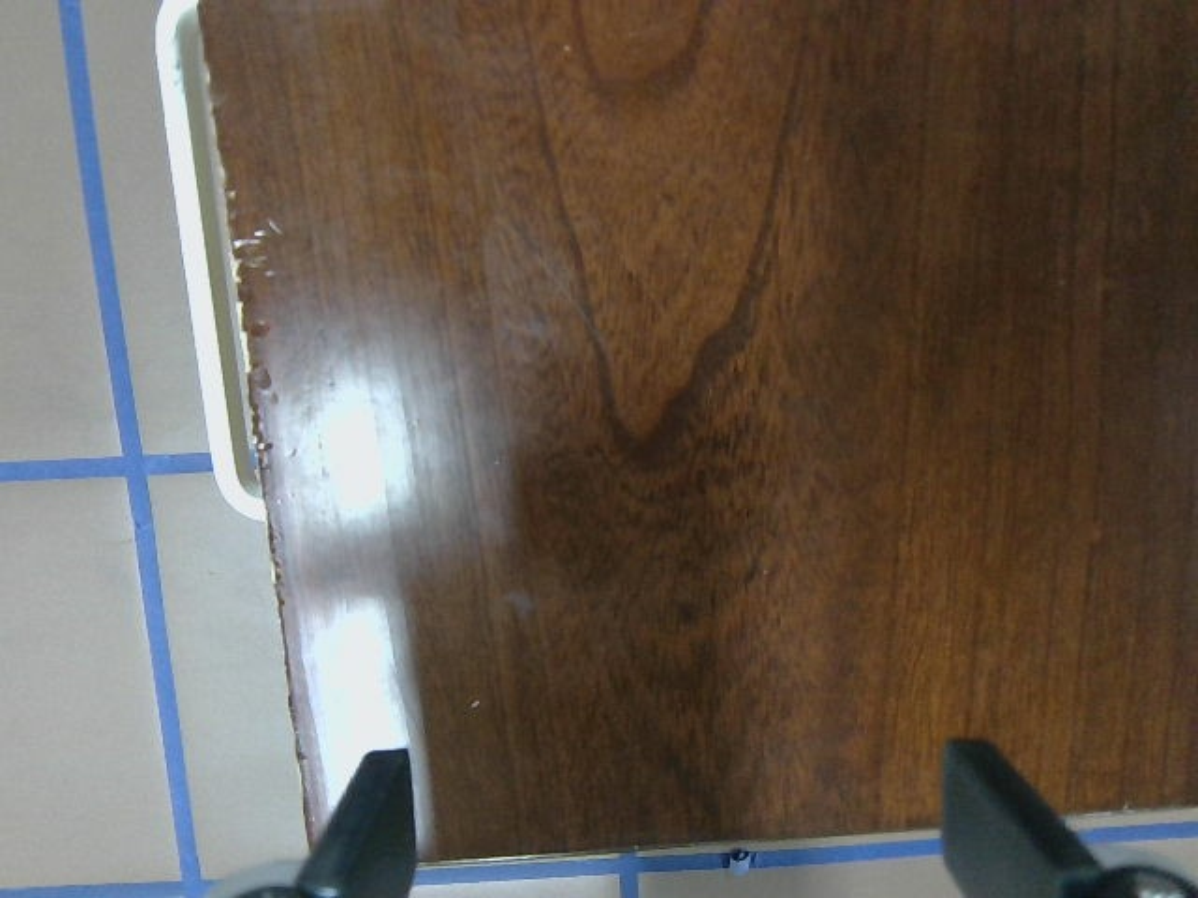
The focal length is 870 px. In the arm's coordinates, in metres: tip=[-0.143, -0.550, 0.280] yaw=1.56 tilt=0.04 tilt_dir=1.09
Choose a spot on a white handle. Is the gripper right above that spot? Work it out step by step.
White handle: pixel (197, 279)
Spot straight below the gripper: (641, 625)
Gap right in the picture: about -0.136 m
Gap up in the picture: about 0.099 m
Picture right, in the arm's axes = (cos(yaw), sin(yaw)) = (cos(1.56), sin(1.56)) = (0.011, 1.000)
Picture up, in the arm's axes = (-sin(yaw), cos(yaw)) = (-1.000, 0.011)
Move = gap right * picture right + gap up * picture up = -0.136 * (0.011, 1.000) + 0.099 * (-1.000, 0.011) = (-0.100, -0.135) m
Target = tip + move = (-0.143, -0.550) + (-0.100, -0.135) = (-0.243, -0.685) m
Length of the move = sqrt((-0.100)^2 + (-0.135)^2) = 0.168 m
Lined up (within 0.02 m)? 0.168 >= 0.02, so no
